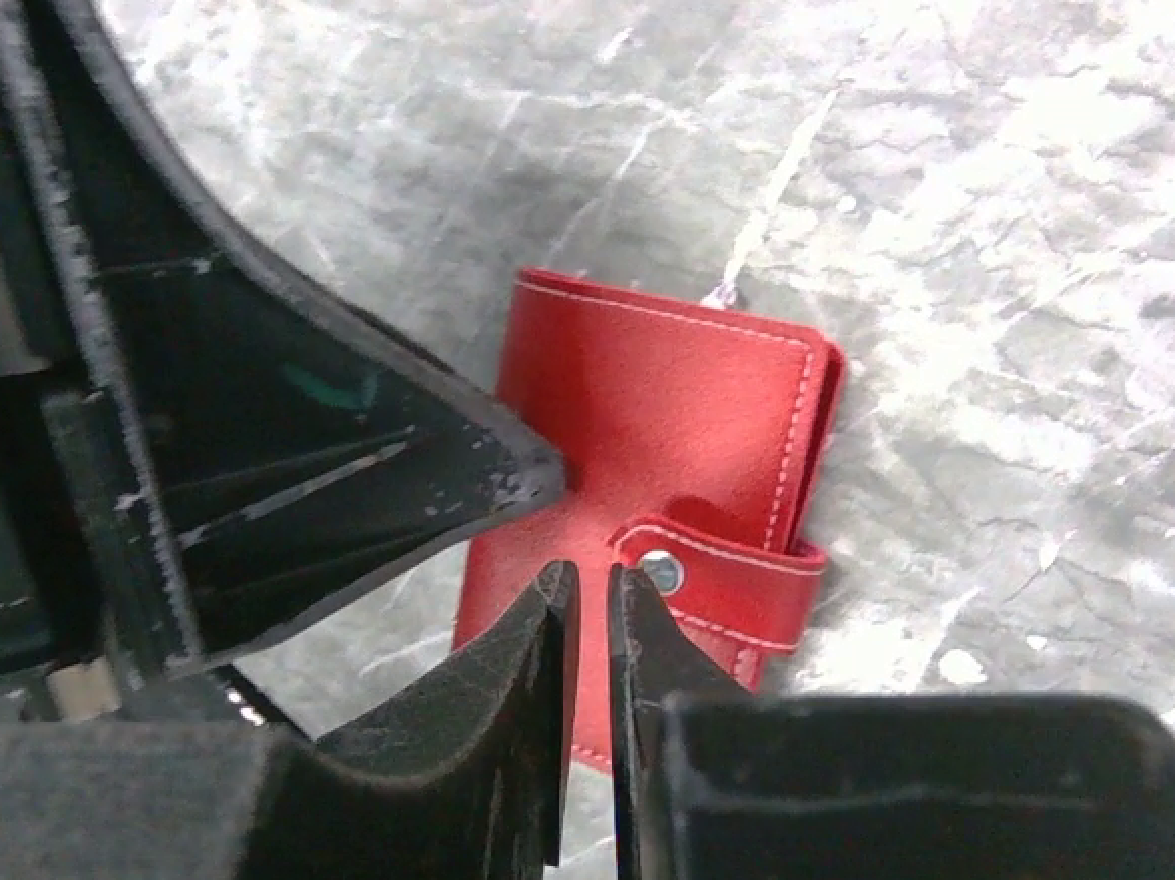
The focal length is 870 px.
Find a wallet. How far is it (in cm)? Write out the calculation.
Pixel: (678, 391)
Edge pixels: (536, 513), (824, 562)
Apparent size = √((824 − 536)² + (562 − 513)²) = 292 px
Physical size ≈ 6.4 cm
Distance = focal length × physical size / apparent size = 870 × 6.4 / 292 = 19.1 cm
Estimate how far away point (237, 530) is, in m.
0.14
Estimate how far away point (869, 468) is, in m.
0.18
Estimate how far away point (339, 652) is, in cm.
25.0
